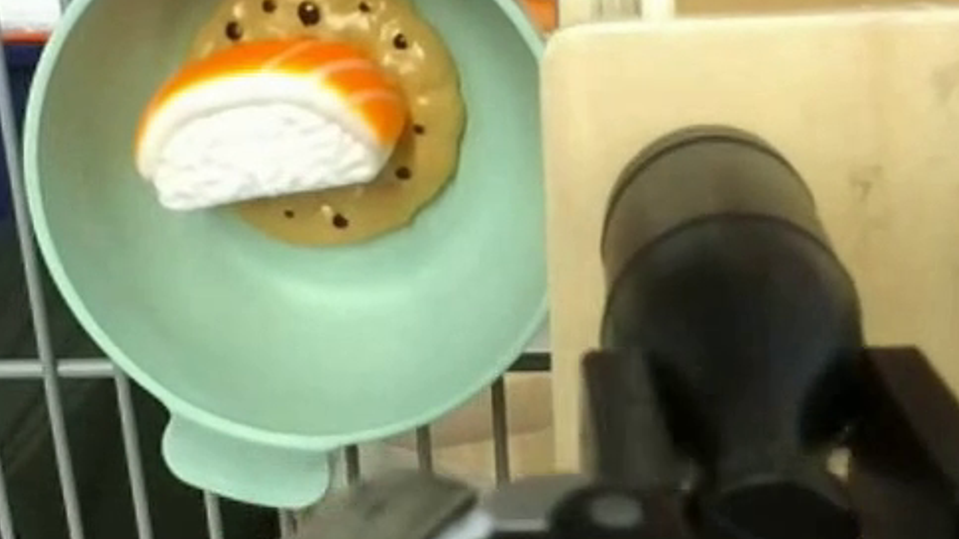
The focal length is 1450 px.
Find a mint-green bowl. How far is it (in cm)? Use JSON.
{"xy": [308, 351], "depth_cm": 34.4}
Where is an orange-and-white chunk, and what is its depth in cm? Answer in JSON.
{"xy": [282, 113], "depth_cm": 30.4}
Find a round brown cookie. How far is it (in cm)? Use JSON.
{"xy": [333, 4], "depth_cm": 32.6}
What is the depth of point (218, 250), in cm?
34.7
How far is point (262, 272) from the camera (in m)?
0.351
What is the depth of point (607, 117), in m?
0.236
